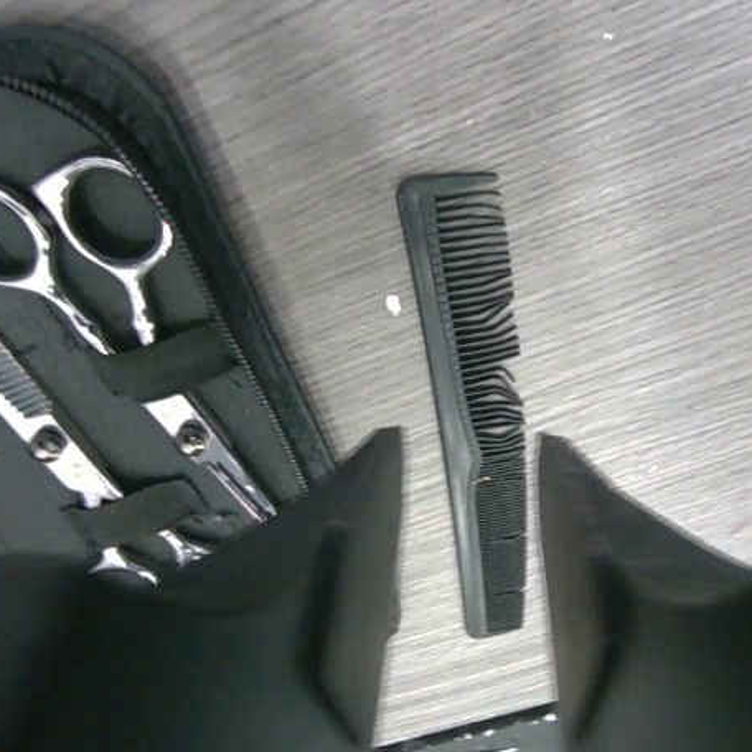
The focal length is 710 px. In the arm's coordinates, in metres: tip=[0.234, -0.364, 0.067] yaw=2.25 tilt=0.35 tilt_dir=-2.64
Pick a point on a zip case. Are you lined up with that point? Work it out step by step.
Zip case: pixel (45, 396)
Going straight down, the gripper lands at: (455, 333)
Error right in the picture: about -0.110 m
Error up in the picture: about -0.013 m
Picture right, in the arm's axes = (cos(yaw), sin(yaw)) = (cos(2.25), sin(2.25)) = (-0.628, 0.778)
Picture up, in the arm's axes = (-sin(yaw), cos(yaw)) = (-0.778, -0.628)
Move = error right * picture right + error up * picture up = -0.110 * (-0.628, 0.778) + (-0.013) * (-0.778, -0.628) = (0.079, -0.077) m
Goal = tip + move = (0.234, -0.364) + (0.079, -0.077) = (0.313, -0.441) m
Distance to move = sqrt(0.079^2 + (-0.077)^2) = 0.110 m
Lined up (within 0.02 m)? 0.110 >= 0.02, so no
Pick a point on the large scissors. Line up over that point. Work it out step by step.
Large scissors: pixel (175, 413)
Going straight down, the gripper lands at: (455, 333)
Error right in the picture: about -0.075 m
Error up in the picture: about -0.017 m
Picture right, in the arm's axes = (cos(yaw), sin(yaw)) = (cos(2.25), sin(2.25)) = (-0.628, 0.778)
Picture up, in the arm's axes = (-sin(yaw), cos(yaw)) = (-0.778, -0.628)
Move = error right * picture right + error up * picture up = -0.075 * (-0.628, 0.778) + (-0.017) * (-0.778, -0.628) = (0.060, -0.048) m
Goal = tip + move = (0.234, -0.364) + (0.060, -0.048) = (0.294, -0.412) m
Distance to move = sqrt(0.060^2 + (-0.048)^2) = 0.077 m
Lined up to begin with (within 0.02 m)? 0.077 >= 0.02, so no
